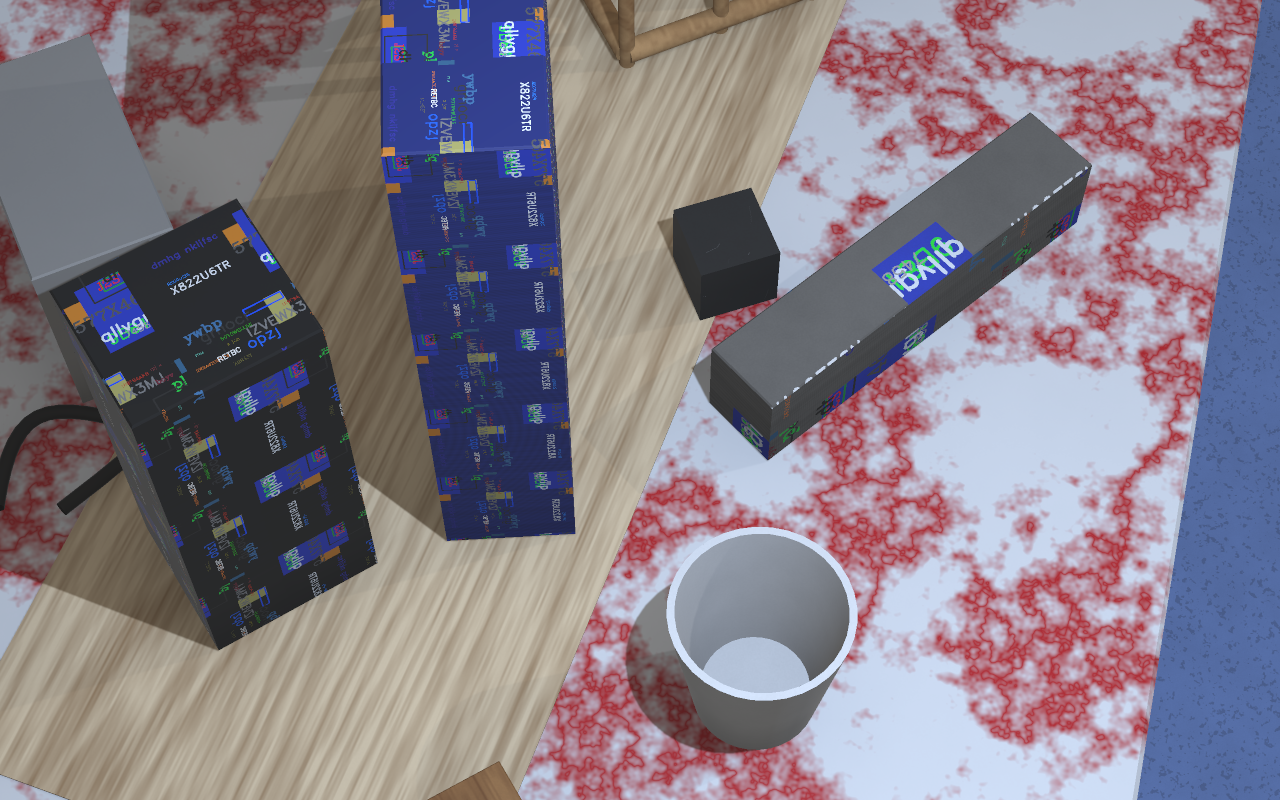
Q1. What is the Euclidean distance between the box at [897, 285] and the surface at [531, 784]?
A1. 261 millimeters

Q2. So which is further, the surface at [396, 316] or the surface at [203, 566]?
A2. The surface at [396, 316]

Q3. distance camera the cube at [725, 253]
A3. 1019 millimeters

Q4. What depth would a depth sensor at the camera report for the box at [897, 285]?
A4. 999 millimeters

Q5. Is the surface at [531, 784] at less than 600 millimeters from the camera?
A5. No

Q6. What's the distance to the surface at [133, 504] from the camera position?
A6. 1000 millimeters

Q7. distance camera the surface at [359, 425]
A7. 1019 millimeters

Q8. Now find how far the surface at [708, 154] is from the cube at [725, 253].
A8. 87 millimeters

